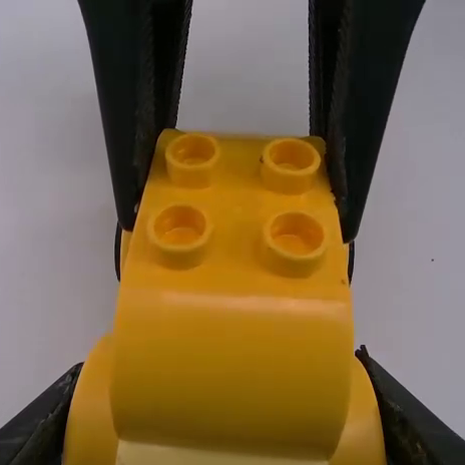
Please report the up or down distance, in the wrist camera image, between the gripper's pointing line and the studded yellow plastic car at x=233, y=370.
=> 32 mm up
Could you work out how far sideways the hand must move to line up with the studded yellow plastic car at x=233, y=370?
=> 4 mm right
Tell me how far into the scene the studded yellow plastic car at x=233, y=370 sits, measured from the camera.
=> approx. 56 mm
